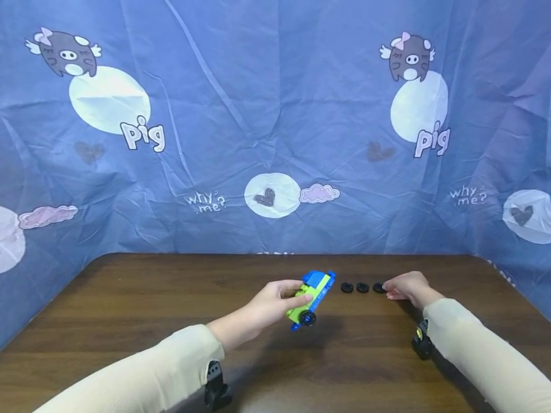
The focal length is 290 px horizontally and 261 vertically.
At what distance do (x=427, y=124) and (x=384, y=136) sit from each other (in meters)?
0.086

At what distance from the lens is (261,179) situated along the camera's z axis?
0.620 metres

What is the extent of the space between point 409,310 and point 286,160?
16.91 inches

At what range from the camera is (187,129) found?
1.837 ft

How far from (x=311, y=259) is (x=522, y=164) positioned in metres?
0.523

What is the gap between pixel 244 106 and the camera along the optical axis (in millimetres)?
523

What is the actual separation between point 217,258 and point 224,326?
392 mm

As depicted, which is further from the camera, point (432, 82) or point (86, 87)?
point (86, 87)

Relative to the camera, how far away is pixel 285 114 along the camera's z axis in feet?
1.787

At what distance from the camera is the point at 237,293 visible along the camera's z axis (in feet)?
2.137

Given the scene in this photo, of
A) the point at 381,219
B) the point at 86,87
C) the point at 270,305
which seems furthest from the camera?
the point at 381,219

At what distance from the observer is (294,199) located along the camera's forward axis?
65.3 cm

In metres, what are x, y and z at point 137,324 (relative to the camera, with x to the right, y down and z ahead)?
(-0.256, 0.245, 0.568)

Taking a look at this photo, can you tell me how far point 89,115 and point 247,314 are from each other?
0.523m

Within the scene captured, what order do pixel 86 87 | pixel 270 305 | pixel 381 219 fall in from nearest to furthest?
1. pixel 270 305
2. pixel 86 87
3. pixel 381 219

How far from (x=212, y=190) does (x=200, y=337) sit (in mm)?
348

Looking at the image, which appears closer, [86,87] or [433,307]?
[433,307]

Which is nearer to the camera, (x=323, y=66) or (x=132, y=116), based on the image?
(x=323, y=66)

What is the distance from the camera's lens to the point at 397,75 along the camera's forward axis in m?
0.482

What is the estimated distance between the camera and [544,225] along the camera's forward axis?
52.1 cm

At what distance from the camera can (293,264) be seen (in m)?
0.739

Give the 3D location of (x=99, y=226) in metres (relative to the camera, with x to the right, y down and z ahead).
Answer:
(-0.398, 0.050, 0.702)

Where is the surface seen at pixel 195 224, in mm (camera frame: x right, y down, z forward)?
(-183, 45, 691)
